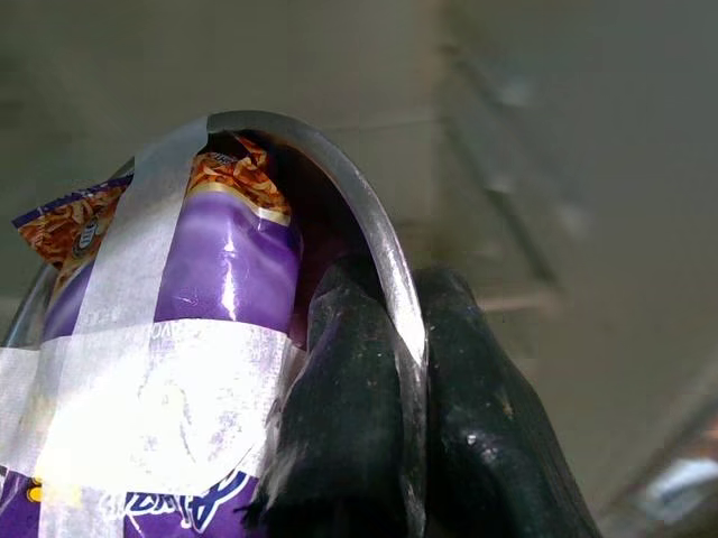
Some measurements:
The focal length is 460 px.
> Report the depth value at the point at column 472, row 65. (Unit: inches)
around 11.7 inches
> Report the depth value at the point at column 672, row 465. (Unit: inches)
around 7.0 inches
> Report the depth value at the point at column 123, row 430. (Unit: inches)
around 3.6 inches
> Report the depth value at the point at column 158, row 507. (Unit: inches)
around 3.4 inches
